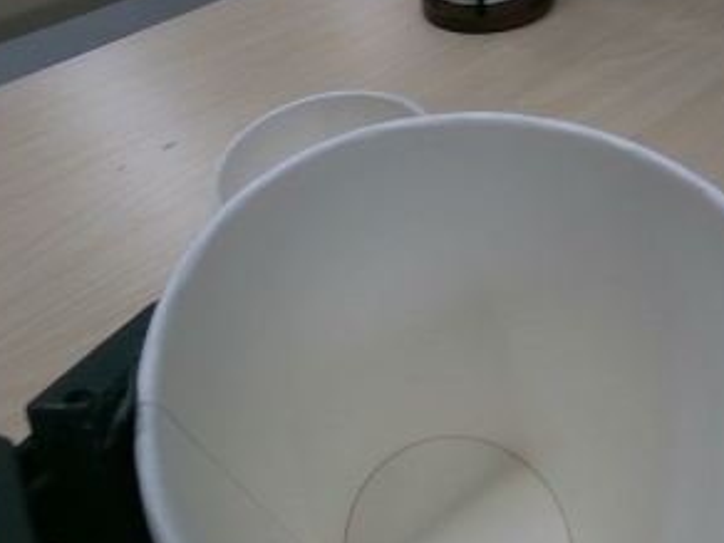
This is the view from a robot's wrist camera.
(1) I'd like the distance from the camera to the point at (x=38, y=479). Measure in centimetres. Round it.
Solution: 6 centimetres
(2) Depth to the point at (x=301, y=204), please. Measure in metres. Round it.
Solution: 0.09 metres
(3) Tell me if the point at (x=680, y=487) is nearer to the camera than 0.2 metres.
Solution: yes
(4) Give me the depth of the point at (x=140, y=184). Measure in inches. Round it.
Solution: 13 inches
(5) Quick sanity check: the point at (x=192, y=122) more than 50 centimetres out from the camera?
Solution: no
